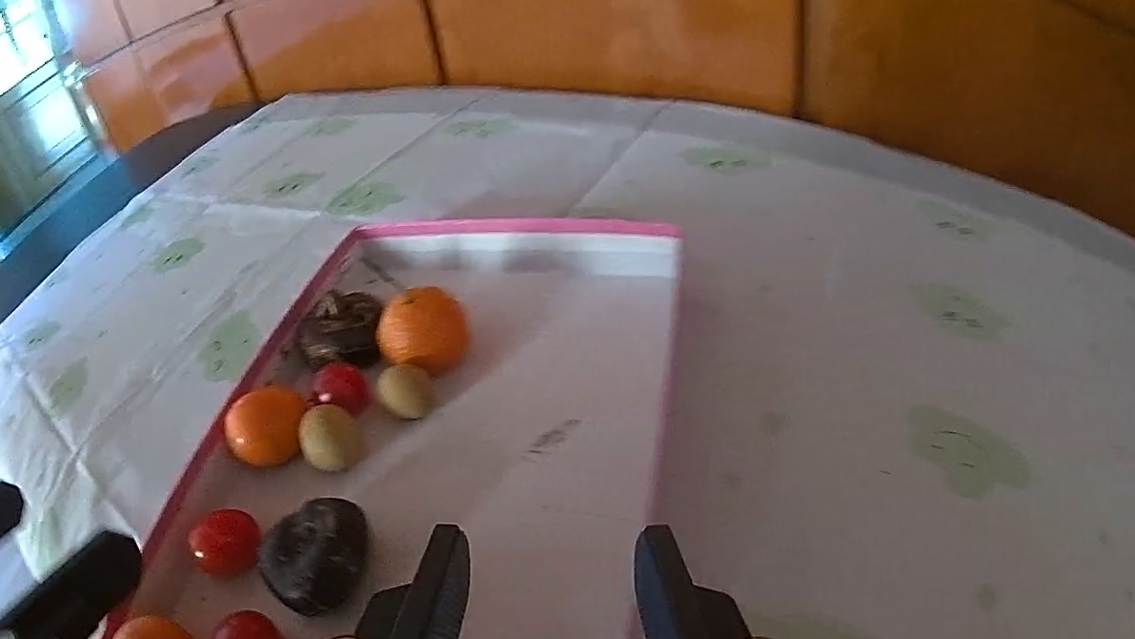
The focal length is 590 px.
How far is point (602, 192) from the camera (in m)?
0.359
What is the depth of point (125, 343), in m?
0.340
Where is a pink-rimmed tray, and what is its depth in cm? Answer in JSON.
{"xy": [534, 452], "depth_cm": 22.9}
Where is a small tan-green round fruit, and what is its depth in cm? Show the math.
Position in the image: (327, 431)
Edges: (323, 404), (337, 471)
Apparent span = √((337 − 323)² + (471 − 404)²) = 68 px
True span ≈ 2.8 cm
Depth = focal length × true span ÷ apparent span = 590 × 2.8 ÷ 68 = 24.3 cm
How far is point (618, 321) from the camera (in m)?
0.271
